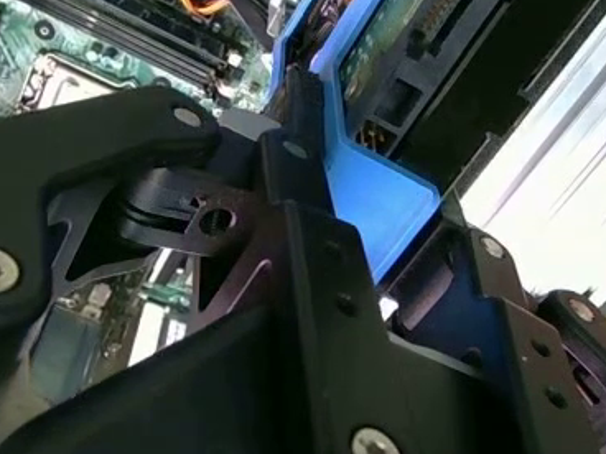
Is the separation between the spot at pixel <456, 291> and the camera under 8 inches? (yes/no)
yes
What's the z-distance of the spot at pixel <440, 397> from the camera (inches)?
around 3.4 inches
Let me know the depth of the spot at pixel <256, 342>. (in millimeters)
around 80 millimeters
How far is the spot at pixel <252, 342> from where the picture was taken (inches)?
around 3.2 inches
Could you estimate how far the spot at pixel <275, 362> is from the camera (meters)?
around 0.078 meters
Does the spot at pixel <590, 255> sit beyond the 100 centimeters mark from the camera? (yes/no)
no
